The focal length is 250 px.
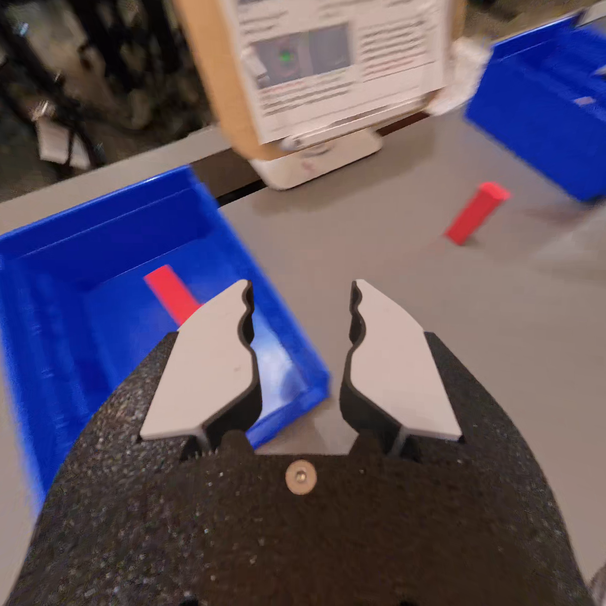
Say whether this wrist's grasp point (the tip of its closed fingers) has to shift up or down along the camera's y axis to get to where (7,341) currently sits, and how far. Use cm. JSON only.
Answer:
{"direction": "down", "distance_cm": 4.2}

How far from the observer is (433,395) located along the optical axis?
6.9 centimetres

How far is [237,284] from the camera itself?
11.8 cm

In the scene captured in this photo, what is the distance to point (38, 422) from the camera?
0.197m

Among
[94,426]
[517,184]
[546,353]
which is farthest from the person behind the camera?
[517,184]

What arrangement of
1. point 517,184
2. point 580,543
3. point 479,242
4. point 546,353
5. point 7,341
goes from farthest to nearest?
point 517,184 → point 479,242 → point 546,353 → point 580,543 → point 7,341

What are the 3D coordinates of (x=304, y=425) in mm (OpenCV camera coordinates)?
(2, 135, 281)

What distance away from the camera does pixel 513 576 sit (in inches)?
1.50

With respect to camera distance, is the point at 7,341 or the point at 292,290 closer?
the point at 7,341

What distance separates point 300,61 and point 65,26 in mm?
3180

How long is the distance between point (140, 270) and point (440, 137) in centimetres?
56.3

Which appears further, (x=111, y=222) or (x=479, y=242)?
(x=479, y=242)

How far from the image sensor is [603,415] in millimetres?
289

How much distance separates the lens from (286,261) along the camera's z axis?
1.191 feet

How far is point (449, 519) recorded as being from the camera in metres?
0.043

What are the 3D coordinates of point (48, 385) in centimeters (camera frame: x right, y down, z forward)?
(-21.8, 7.1, 21.8)

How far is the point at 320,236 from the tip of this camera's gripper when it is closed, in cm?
25.5

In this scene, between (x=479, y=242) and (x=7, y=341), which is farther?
(x=479, y=242)

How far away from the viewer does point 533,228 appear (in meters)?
0.395

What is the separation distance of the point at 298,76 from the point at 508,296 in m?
0.381

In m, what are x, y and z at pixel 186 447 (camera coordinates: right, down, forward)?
(-0.026, 0.033, 0.058)

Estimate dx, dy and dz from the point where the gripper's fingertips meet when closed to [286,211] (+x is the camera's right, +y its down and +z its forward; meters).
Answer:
(-0.026, -0.132, 0.256)

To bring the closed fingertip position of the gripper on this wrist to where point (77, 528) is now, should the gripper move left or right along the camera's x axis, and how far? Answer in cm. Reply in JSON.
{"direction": "left", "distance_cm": 4.0}

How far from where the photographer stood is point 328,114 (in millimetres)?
312

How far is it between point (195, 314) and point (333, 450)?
0.243 m

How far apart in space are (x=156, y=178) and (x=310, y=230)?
20.5cm

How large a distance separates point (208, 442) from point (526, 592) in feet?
0.205
